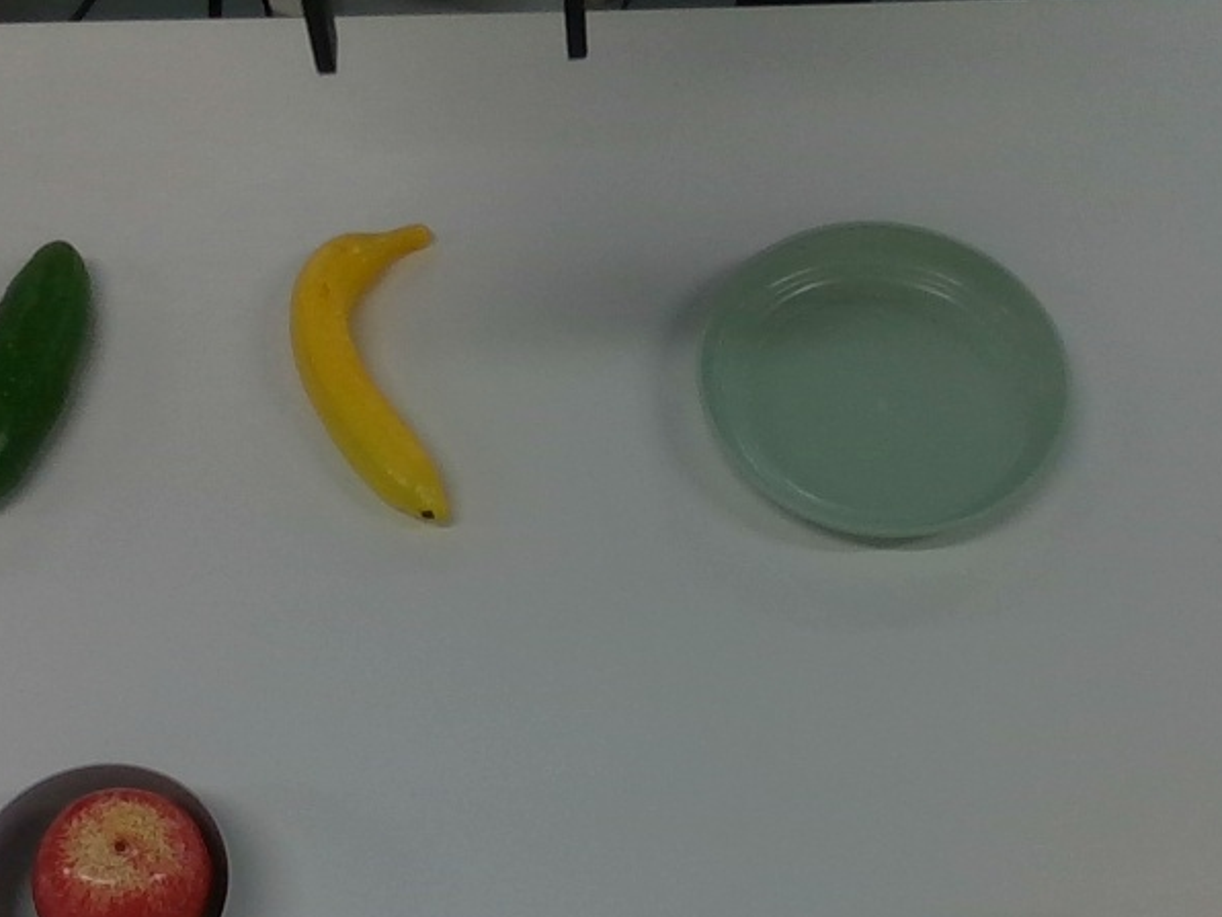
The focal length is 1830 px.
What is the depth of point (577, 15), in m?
0.664
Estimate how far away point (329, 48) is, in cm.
67.0
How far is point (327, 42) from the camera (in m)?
0.671
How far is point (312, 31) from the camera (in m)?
0.659
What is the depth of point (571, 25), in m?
0.662
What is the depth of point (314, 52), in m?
0.667
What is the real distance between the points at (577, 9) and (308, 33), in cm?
9.7
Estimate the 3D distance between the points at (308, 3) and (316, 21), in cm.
0.8
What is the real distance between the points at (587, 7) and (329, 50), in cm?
9.6
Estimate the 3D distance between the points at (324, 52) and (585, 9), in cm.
9.6
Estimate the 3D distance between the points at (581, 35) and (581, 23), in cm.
0.5
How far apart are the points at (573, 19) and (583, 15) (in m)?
0.006
